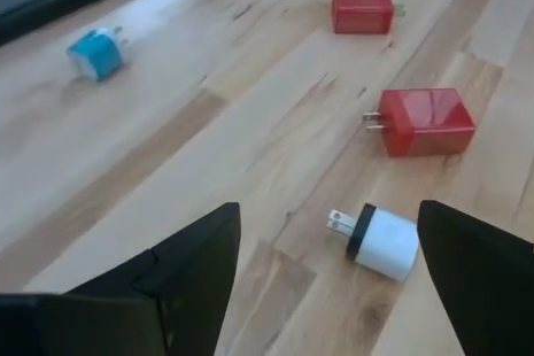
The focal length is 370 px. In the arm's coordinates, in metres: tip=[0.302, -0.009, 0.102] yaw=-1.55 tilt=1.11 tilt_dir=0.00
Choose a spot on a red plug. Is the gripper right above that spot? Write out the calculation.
Red plug: pixel (425, 121)
Where the gripper would land: (310, 342)
Gap right in the picture ≈ 0.080 m
Gap up in the picture ≈ 0.132 m
Picture right, in the arm's axes = (cos(yaw), sin(yaw)) = (cos(-1.55), sin(-1.55)) = (0.021, -1.000)
Picture up, in the arm's axes = (-sin(yaw), cos(yaw)) = (1.000, 0.021)
Move = gap right × picture right + gap up × picture up = 0.080 × (0.021, -1.000) + 0.132 × (1.000, 0.021) = (0.134, -0.077) m
Goal = tip + move = (0.302, -0.009) + (0.134, -0.077) = (0.436, -0.086) m
Length of the move = √(0.134² + (-0.077)²) = 0.155 m
Lined up (within 0.02 m)? 0.155 ≥ 0.02, so no
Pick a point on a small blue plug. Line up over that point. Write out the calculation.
Small blue plug: pixel (98, 54)
Where the gripper would land: (310, 342)
Gap right in the picture ≈ -0.174 m
Gap up in the picture ≈ 0.206 m
Picture right, in the arm's axes = (cos(yaw), sin(yaw)) = (cos(-1.55), sin(-1.55)) = (0.021, -1.000)
Picture up, in the arm's axes = (-sin(yaw), cos(yaw)) = (1.000, 0.021)
Move = gap right × picture right + gap up × picture up = -0.174 × (0.021, -1.000) + 0.206 × (1.000, 0.021) = (0.202, 0.178) m
Goal = tip + move = (0.302, -0.009) + (0.202, 0.178) = (0.504, 0.169) m
Length of the move = √(0.202² + 0.178²) = 0.269 m
Lined up before the move (within 0.02 m)? 0.269 ≥ 0.02, so no
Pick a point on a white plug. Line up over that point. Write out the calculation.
White plug: pixel (384, 242)
Where the gripper would land: (310, 342)
Gap right in the picture ≈ 0.039 m
Gap up in the picture ≈ 0.040 m
Picture right, in the arm's axes = (cos(yaw), sin(yaw)) = (cos(-1.55), sin(-1.55)) = (0.021, -1.000)
Picture up, in the arm's axes = (-sin(yaw), cos(yaw)) = (1.000, 0.021)
Move = gap right × picture right + gap up × picture up = 0.039 × (0.021, -1.000) + 0.040 × (1.000, 0.021) = (0.041, -0.038) m
Goal = tip + move = (0.302, -0.009) + (0.041, -0.038) = (0.343, -0.047) m
Length of the move = √(0.041² + (-0.038)²) = 0.056 m
Lined up before the move (within 0.02 m)? 0.056 ≥ 0.02, so no
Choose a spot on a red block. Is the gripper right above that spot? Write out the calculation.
Red block: pixel (362, 9)
Where the gripper would land: (310, 342)
Gap right in the picture ≈ 0.052 m
Gap up in the picture ≈ 0.282 m
Picture right, in the arm's axes = (cos(yaw), sin(yaw)) = (cos(-1.55), sin(-1.55)) = (0.021, -1.000)
Picture up, in the arm's axes = (-sin(yaw), cos(yaw)) = (1.000, 0.021)
Move = gap right × picture right + gap up × picture up = 0.052 × (0.021, -1.000) + 0.282 × (1.000, 0.021) = (0.283, -0.046) m
Goal = tip + move = (0.302, -0.009) + (0.283, -0.046) = (0.585, -0.055) m
Length of the move = √(0.283² + (-0.046)²) = 0.287 m
Lined up (within 0.02 m)? 0.287 ≥ 0.02, so no
